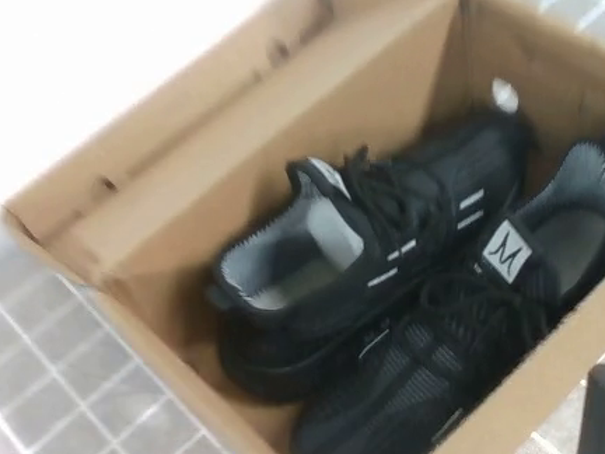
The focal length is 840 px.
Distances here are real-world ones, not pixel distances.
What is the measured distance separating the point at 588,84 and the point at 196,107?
28.4cm

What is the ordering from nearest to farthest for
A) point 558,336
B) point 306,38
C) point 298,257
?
point 558,336, point 298,257, point 306,38

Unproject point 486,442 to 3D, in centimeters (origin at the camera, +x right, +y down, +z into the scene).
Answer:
(9.7, 11.4, 44.3)

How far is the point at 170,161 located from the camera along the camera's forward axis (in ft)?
1.910

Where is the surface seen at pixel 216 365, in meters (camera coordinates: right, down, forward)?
(-0.059, 0.095, 0.584)

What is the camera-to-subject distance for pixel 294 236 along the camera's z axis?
547mm

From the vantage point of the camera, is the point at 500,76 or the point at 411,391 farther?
the point at 500,76

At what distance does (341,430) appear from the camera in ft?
1.583

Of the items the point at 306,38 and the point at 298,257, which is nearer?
the point at 298,257

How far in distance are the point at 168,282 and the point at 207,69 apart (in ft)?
0.637

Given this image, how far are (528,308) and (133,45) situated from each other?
35.3 centimetres

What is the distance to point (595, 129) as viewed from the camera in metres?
0.555

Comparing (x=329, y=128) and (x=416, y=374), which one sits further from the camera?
(x=329, y=128)

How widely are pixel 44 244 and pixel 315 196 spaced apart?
0.627 ft

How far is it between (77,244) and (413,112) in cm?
25.4

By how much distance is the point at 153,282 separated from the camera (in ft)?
1.739

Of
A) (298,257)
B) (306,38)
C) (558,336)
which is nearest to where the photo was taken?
(558,336)

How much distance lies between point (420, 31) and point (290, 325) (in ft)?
0.727

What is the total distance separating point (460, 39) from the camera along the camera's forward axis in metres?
0.608

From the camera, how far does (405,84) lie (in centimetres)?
59.5

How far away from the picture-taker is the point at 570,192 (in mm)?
513

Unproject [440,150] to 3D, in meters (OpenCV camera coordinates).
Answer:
(0.095, -0.052, 0.579)

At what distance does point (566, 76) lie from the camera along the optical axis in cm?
54.7
